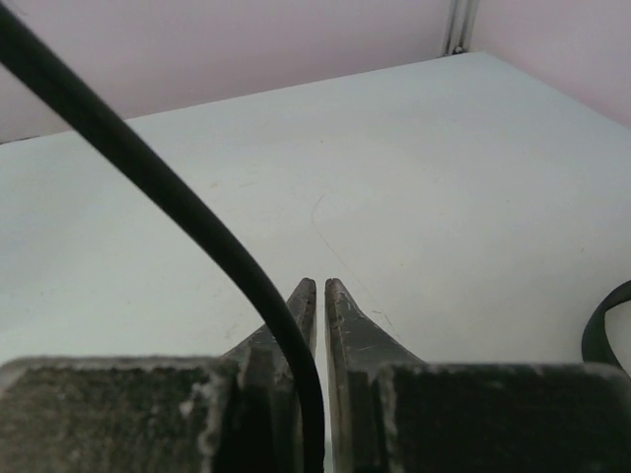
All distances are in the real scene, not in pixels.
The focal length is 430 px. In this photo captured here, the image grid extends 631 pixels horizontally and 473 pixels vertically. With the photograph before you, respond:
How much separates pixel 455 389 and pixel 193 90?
2.056 feet

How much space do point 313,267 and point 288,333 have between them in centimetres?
26.0

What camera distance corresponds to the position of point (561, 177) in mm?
416

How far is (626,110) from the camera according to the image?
48.6cm

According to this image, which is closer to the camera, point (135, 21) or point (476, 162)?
point (476, 162)

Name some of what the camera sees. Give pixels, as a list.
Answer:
- cable (146, 177)

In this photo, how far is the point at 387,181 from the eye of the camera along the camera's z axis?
0.41 metres

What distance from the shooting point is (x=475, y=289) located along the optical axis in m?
0.32

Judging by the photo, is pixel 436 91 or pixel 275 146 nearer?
pixel 275 146

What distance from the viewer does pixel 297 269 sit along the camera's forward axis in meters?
0.33

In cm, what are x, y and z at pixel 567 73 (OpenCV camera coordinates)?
(32.8, -21.2, 54.2)

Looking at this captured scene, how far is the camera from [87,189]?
16.15 inches

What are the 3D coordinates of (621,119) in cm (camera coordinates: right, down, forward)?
(36.3, -13.8, 49.3)

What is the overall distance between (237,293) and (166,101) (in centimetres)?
38.3

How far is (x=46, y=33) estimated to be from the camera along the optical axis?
19.16 inches

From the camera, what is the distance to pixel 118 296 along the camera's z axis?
31.7 cm

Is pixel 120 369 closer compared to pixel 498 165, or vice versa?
pixel 120 369

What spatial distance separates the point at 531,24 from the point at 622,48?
0.442 ft
